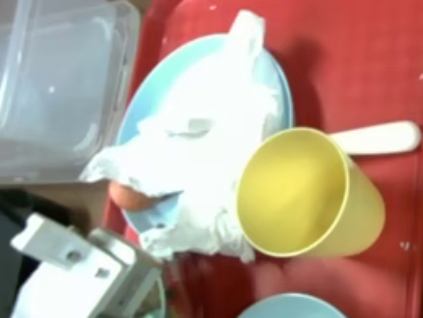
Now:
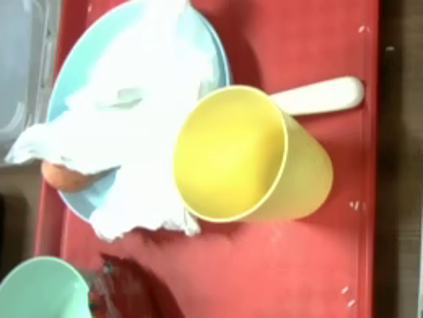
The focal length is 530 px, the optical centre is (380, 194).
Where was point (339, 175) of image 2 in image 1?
[391, 215]
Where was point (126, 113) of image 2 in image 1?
[193, 142]
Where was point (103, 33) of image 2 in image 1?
[176, 64]
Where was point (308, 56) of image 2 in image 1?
[368, 98]
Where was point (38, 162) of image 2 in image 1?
[107, 181]
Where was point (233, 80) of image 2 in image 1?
[296, 118]
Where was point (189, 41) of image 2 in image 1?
[257, 78]
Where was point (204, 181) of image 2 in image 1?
[264, 216]
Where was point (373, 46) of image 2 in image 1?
out of view
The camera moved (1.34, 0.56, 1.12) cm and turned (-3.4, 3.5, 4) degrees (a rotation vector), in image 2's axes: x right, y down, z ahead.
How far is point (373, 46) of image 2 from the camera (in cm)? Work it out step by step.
Match in image 1: out of view, so can't triangulate
Depth by eye ≈ 34.7 cm
